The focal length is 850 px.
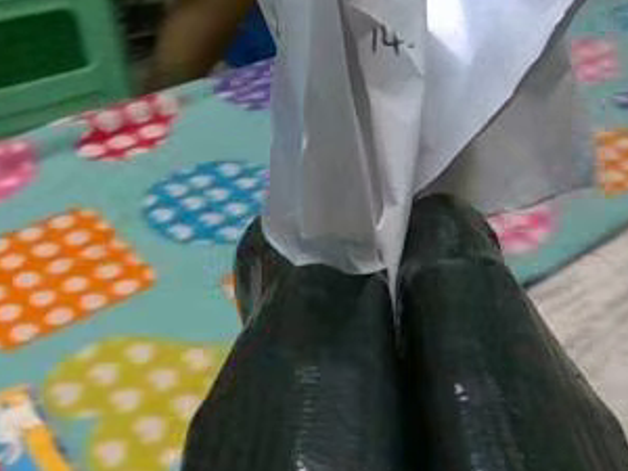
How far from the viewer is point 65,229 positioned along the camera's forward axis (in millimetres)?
713

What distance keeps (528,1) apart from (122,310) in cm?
57.4

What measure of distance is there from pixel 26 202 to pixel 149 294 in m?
0.174

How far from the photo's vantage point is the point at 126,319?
62.9cm

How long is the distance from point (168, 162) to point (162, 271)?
15.8cm

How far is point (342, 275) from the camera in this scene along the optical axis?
0.253 ft

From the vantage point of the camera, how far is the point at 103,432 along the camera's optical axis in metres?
0.547

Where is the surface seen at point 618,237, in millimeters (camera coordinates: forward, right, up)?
(725, 257, -2)

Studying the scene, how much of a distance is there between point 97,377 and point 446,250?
53.7 cm

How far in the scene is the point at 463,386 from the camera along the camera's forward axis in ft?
0.216

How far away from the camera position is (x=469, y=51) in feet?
0.305

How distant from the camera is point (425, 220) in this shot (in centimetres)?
8.6

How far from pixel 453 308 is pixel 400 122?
0.073 feet

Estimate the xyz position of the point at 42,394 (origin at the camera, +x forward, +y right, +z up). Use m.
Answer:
(0.570, -0.181, -0.106)

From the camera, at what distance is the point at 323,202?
0.261 ft

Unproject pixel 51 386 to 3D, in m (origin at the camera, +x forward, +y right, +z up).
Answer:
(0.576, -0.178, -0.101)

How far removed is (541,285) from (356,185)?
61.7 centimetres

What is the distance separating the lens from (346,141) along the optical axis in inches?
3.14
